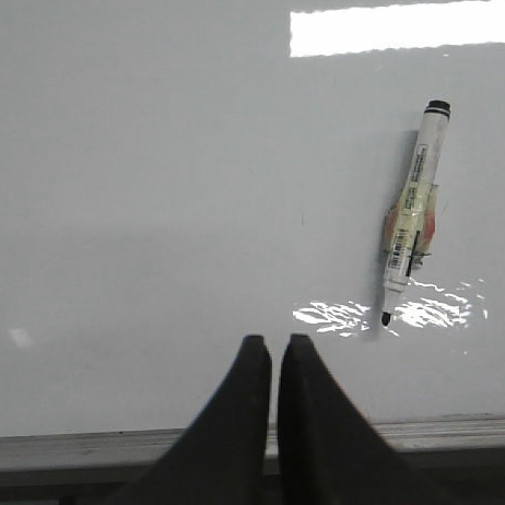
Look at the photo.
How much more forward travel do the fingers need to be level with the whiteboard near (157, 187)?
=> ~22.6 centimeters
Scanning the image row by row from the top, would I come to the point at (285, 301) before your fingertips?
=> yes
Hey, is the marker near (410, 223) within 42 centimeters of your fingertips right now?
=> yes
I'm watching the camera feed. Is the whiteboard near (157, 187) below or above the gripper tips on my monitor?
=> above
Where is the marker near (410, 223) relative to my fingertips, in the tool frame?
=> right by 8.1 centimeters, down by 3.9 centimeters, forward by 19.4 centimeters
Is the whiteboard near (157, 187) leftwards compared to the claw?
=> yes
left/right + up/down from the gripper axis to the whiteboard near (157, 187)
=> left by 7.0 centimeters, down by 2.7 centimeters
